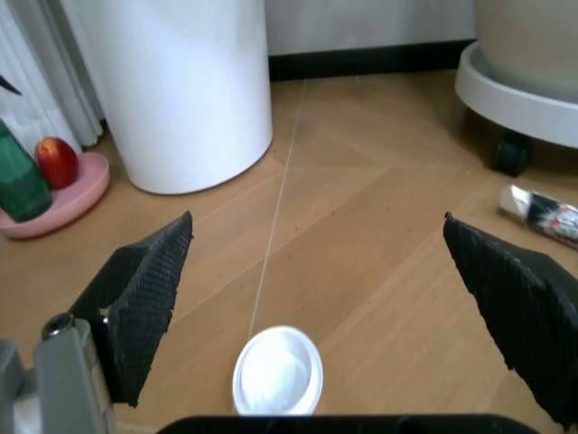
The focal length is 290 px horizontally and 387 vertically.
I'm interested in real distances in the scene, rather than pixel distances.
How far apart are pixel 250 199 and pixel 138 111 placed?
230 mm

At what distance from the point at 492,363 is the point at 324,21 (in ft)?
2.724

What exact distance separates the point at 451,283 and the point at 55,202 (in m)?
0.738

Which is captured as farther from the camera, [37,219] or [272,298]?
[37,219]

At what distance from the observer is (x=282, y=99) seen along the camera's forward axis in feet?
2.825

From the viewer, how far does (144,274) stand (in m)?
0.083

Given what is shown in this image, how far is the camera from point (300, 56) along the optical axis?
0.945m

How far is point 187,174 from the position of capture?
0.563m

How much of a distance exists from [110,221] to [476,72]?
0.728m

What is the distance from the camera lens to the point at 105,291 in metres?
0.077

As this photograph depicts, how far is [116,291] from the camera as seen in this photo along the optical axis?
7.6 cm

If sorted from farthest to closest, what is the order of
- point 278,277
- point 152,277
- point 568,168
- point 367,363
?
point 568,168 > point 278,277 > point 367,363 > point 152,277

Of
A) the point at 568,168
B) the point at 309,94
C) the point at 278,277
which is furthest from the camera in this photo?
the point at 309,94

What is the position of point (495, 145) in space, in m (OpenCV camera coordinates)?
(0.442, -0.117, 0.598)

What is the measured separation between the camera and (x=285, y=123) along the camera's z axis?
0.751 m

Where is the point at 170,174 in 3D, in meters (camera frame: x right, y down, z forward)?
(-0.223, -0.066, 0.563)

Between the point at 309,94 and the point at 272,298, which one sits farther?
the point at 309,94

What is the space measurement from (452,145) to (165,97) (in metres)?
0.579

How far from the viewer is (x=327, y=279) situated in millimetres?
417

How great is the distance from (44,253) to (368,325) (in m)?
0.554

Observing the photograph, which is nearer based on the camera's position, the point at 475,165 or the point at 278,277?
the point at 278,277

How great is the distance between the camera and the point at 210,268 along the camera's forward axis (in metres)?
0.451

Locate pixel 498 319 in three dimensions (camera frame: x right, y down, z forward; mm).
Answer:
(72, 25, 96)
